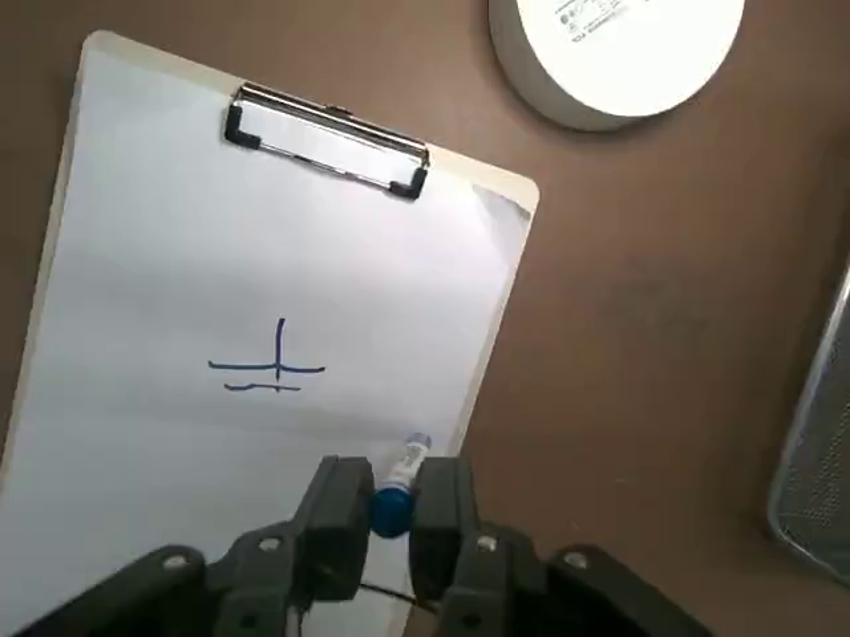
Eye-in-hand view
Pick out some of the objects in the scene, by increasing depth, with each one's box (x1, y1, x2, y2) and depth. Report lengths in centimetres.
1. white cylindrical container: [490, 0, 745, 130]; 23.4 cm
2. white paper sheet: [0, 50, 529, 634]; 25.2 cm
3. clipboard: [0, 32, 539, 511]; 25.3 cm

